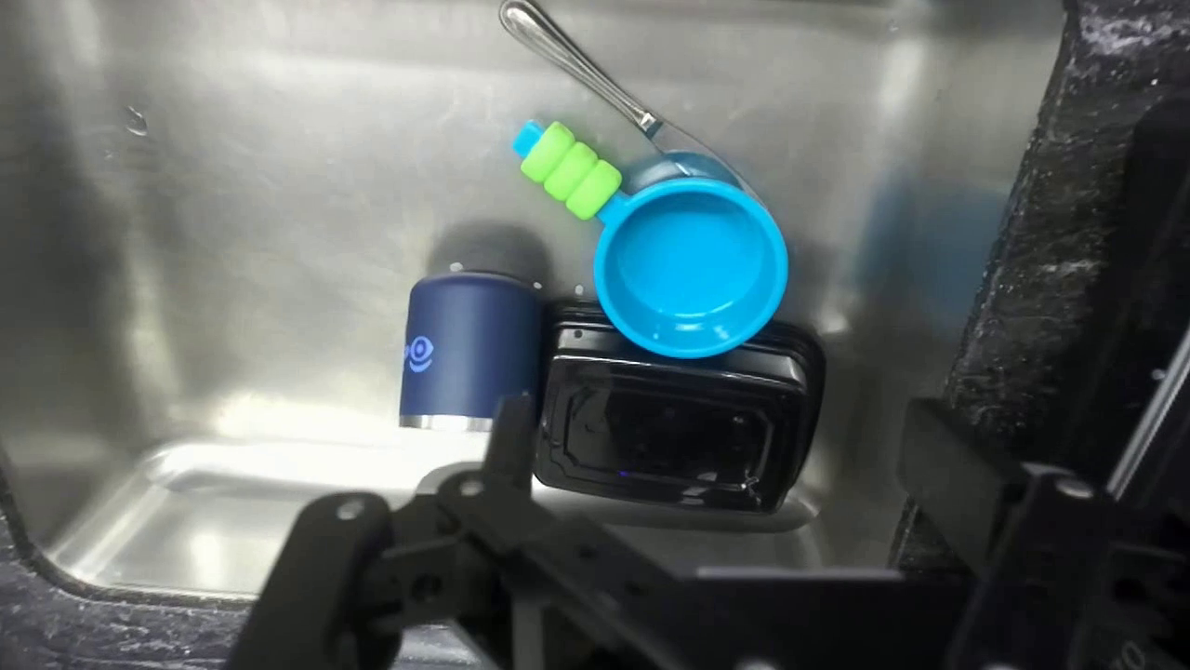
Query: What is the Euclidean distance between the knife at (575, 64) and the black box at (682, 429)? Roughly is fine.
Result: 243 mm
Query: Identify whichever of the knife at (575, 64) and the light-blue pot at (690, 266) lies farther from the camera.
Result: the light-blue pot
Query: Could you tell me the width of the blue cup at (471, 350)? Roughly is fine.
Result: 87 mm
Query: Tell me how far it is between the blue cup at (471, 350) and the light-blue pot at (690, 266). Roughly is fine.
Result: 160 mm
